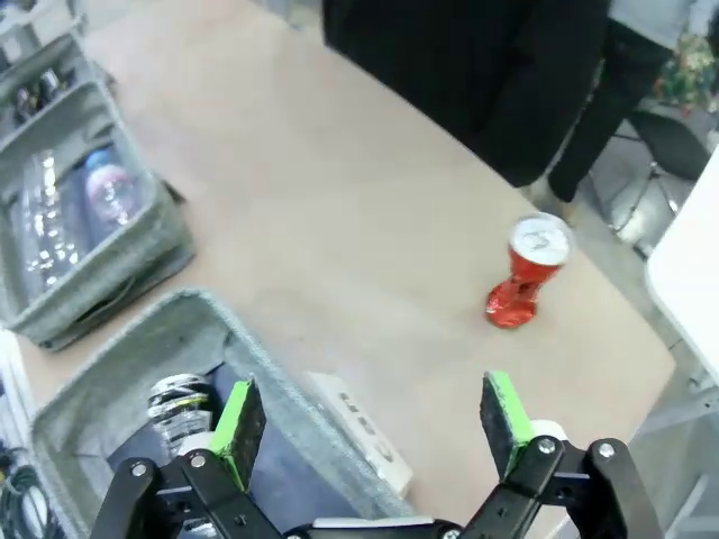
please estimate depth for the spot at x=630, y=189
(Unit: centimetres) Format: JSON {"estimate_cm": 171}
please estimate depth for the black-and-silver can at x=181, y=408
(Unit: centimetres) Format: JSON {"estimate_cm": 29}
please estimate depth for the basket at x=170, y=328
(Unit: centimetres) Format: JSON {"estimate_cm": 33}
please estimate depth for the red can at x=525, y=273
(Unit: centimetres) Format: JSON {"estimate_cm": 29}
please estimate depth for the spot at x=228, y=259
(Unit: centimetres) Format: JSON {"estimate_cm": 42}
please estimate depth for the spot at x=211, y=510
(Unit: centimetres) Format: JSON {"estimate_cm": 8}
